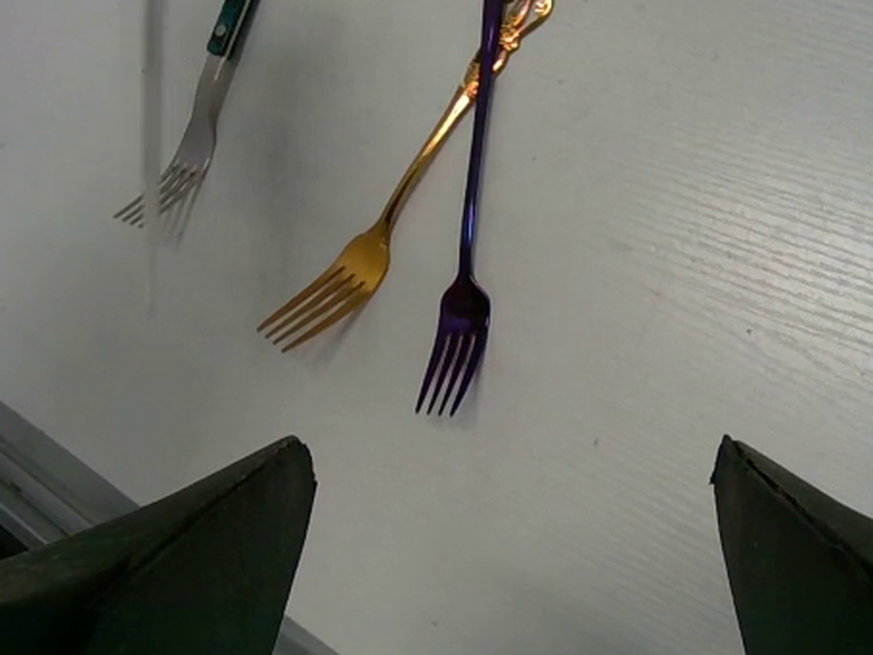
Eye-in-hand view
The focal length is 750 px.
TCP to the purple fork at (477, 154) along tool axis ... 198 millimetres
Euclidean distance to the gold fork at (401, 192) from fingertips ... 223 millimetres
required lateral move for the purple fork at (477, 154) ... Left
